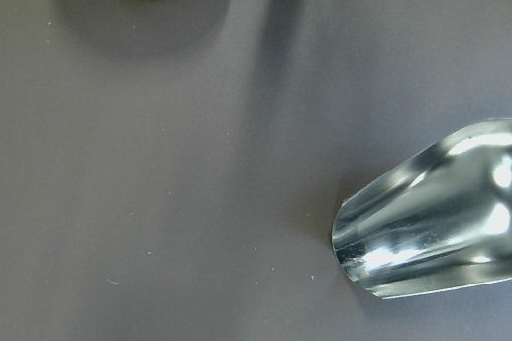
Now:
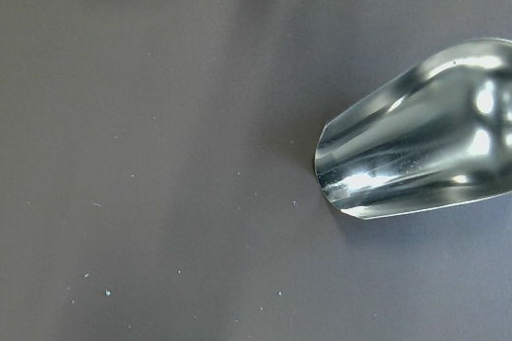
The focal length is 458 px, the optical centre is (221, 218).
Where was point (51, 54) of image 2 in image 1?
[63, 129]
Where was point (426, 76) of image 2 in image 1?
[443, 152]
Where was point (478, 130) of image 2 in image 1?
[497, 206]
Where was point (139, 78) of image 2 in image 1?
[153, 153]
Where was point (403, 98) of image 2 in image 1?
[421, 174]
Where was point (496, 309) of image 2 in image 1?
out of view
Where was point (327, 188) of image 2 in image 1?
[346, 265]
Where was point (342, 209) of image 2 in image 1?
[362, 287]
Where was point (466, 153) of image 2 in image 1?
[487, 229]
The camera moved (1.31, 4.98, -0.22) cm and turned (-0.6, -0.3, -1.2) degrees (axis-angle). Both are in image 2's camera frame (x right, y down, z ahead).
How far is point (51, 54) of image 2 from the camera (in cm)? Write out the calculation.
Same point in image 1: (63, 129)
Lens distortion: small
Without the rotation = (63, 129) rotated by (0.6, 0.3, 1.2) degrees = (67, 121)
Shift in y = 121 - 54 = 67 px
Pixels from centre = 121 - 218 = -97 px
Depth = (focal length * move down - pixels from centre * move ahead) / shift = (458 * 4.98 - (-97) * (-0.22)) / 67 = (2280.84 - 21.34) / 67 = 2259.5 / 67 = 33.7 cm
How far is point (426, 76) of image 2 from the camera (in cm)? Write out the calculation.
Same point in image 1: (443, 152)
Lens distortion: small
Without the rotation = (443, 152) rotated by (0.6, 0.3, 1.2) degrees = (448, 152)
Shift in y = 152 - 76 = 76 px
Pixels from centre = 152 - 218 = -66 px
Depth = (focal length * move down - pixels from centre * move ahead) / shift = (458 * 4.98 - (-66) * (-0.22)) / 76 = (2280.84 - 14.52) / 76 = 2266.32 / 76 = 29.8 cm
